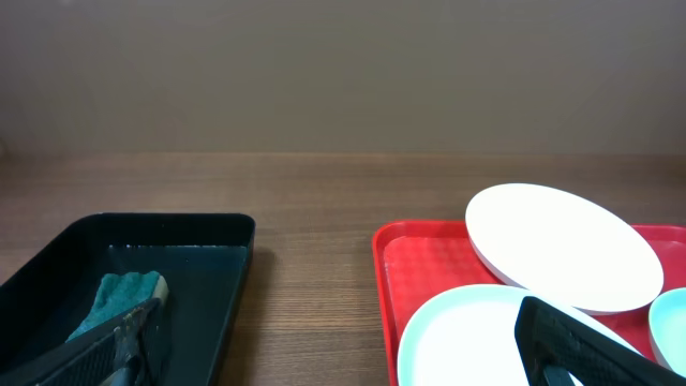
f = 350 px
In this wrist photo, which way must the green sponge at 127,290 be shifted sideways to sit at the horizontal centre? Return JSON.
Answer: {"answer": "right"}
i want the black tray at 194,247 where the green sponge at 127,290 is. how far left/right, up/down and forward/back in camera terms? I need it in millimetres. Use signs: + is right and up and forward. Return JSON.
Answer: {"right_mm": -38, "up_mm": -31, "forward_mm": -60}
